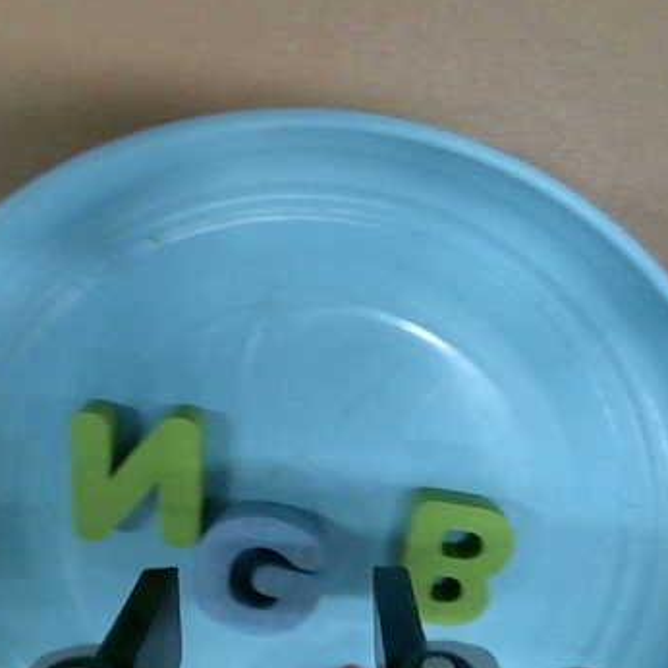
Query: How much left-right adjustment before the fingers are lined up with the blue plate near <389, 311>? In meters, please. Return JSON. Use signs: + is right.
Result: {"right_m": 0.025}
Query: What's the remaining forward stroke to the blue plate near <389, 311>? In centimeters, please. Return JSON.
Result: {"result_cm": 0.6}
